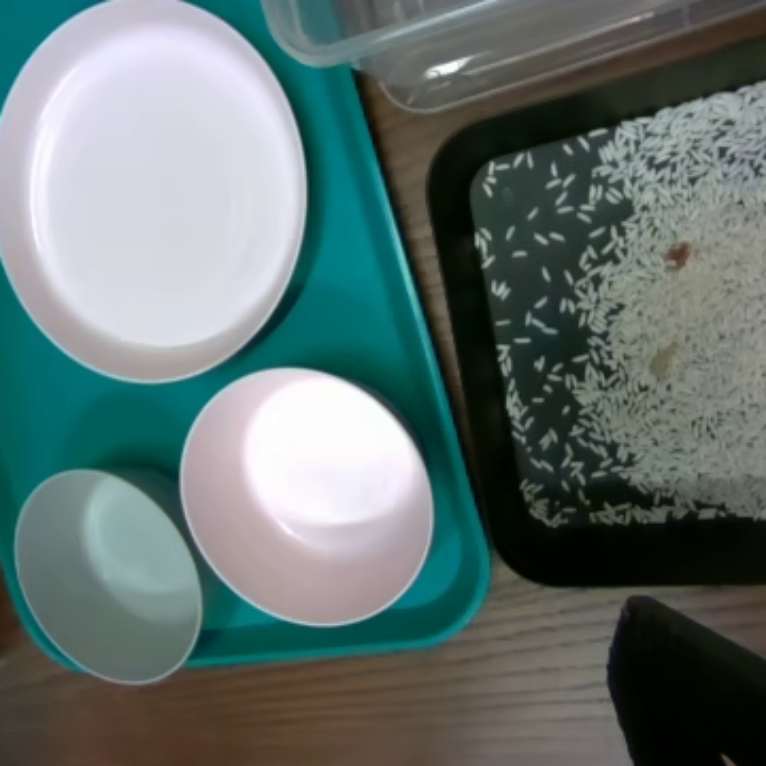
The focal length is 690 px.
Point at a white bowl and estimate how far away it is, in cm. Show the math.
Location: (307, 496)
Endpoints: (265, 373), (348, 621)
Apparent span = sqrt((348 - 265)^2 + (621 - 373)^2) = 262 px
Real span: about 12.6 cm
Distance = focal length * real span / apparent span = 690 * 12.6 / 262 = 33.2 cm
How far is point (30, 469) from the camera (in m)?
0.432
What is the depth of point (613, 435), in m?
0.292
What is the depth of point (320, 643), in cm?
36.1
